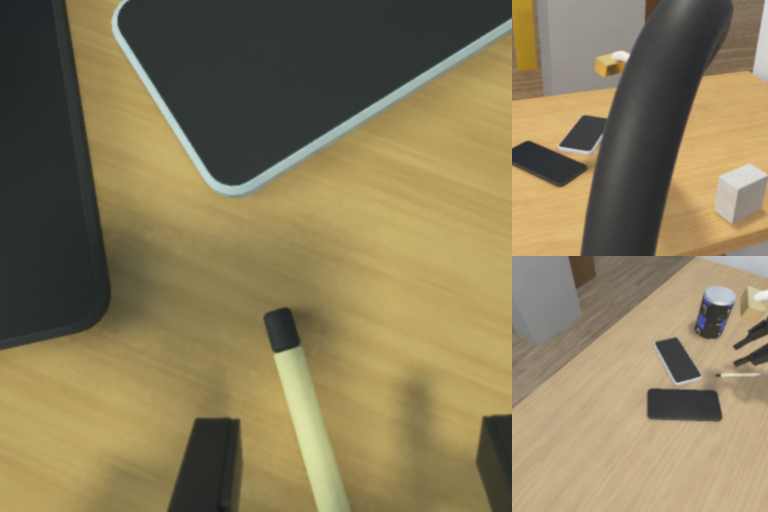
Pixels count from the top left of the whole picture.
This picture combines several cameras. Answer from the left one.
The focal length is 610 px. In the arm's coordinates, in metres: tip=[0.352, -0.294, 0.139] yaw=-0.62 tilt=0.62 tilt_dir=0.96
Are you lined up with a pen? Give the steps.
Pen: at (312, 434)
Spot straight below the gripper: (341, 401)
Gap right in the image ≈ -0.008 m
Gap up in the image ≈ -0.007 m
Image right, in the arm's axes = (cos(yaw), sin(yaw)) = (cos(-0.62), sin(-0.62)) = (0.814, -0.581)
Image up, in the arm's axes = (-sin(yaw), cos(yaw)) = (0.581, 0.814)
Move = gap right × image right + gap up × image up = -0.008 × (0.814, -0.581) + (-0.007) × (0.581, 0.814) = (-0.011, -0.001) m
Target = tip + move = (0.352, -0.294) + (-0.011, -0.001) = (0.341, -0.295) m
Length of the move = √((-0.011)² + (-0.001)²) = 0.011 m
Lined up (within 0.02 m)? 0.011 < 0.02, so yes
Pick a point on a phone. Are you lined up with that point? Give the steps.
Phone: at (354, 4)
Spot straight below the gripper: (341, 401)
Gap right in the image ≈ 0.005 m
Gap up in the image ≈ 0.110 m
Image right, in the arm's axes = (cos(yaw), sin(yaw)) = (cos(-0.62), sin(-0.62)) = (0.814, -0.581)
Image up, in the arm's axes = (-sin(yaw), cos(yaw)) = (0.581, 0.814)
Move = gap right × image right + gap up × image up = 0.005 × (0.814, -0.581) + 0.110 × (0.581, 0.814) = (0.068, 0.087) m
Target = tip + move = (0.352, -0.294) + (0.068, 0.087) = (0.420, -0.207) m
Length of the move = √(0.068² + 0.087²) = 0.110 m
Lined up (within 0.02 m)? 0.110 ≥ 0.02, so no
